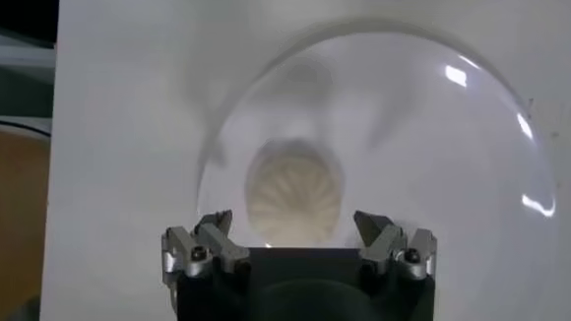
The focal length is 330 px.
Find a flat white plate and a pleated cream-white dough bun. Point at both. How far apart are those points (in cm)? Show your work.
Flat white plate: at (473, 145), depth ≈ 30.2 cm
Pleated cream-white dough bun: at (293, 194), depth ≈ 28.6 cm
Difference across the image ≈ 17.3 cm
Depth difference = 30.2 - 28.6 = 1.6 cm
Straight-line distance = √(difference across the image² + depth difference²) = √(17.3² + 1.6²) = 17.4 cm
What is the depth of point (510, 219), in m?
0.305
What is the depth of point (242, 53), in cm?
29.4
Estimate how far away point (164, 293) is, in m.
0.285
